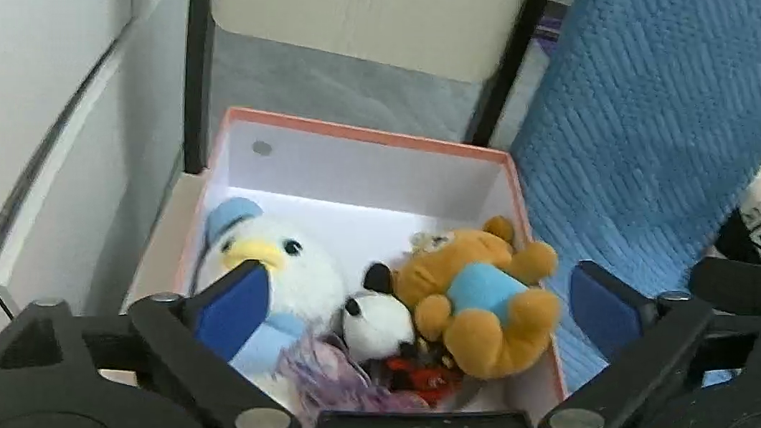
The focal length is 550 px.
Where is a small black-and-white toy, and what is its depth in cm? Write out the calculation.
Location: (379, 320)
Edges: (342, 332), (411, 315)
Size in the image = sqrt((411 - 342)^2 + (332 - 315)^2) = 71 px
True size: about 6.0 cm
Depth = focal length * true size / size in the image = 550 * 6.0 / 71 = 46.5 cm
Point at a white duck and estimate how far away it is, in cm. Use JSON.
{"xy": [290, 267], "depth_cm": 43.7}
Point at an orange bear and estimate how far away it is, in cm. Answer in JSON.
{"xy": [483, 295], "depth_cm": 43.8}
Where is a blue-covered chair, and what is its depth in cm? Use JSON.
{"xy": [677, 59], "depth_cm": 52.9}
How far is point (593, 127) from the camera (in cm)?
57.5
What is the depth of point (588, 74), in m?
0.527
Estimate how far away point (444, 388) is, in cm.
44.5
